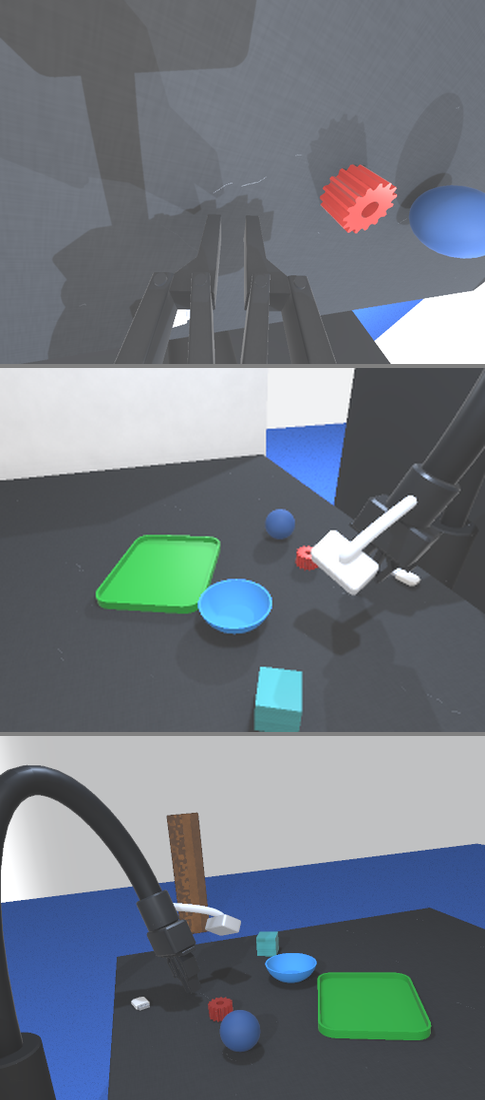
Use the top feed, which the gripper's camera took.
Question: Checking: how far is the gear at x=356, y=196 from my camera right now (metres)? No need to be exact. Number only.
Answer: 0.12

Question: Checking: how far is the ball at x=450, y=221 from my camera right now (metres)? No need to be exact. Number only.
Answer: 0.15

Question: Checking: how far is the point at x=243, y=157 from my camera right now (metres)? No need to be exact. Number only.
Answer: 0.11

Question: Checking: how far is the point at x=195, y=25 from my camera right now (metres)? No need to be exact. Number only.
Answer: 0.08

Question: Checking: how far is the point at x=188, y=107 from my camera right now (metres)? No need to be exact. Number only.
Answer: 0.09

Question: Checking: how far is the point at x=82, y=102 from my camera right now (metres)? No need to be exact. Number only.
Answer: 0.08

